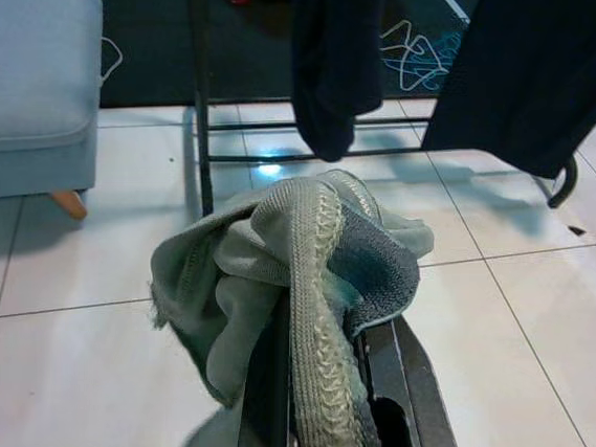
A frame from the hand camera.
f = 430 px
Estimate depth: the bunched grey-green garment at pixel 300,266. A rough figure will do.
8 centimetres

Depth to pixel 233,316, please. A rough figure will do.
12 centimetres

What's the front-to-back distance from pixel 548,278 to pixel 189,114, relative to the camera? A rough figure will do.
17 centimetres

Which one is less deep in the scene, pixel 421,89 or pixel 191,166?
pixel 191,166

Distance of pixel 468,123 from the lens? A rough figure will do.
96 centimetres

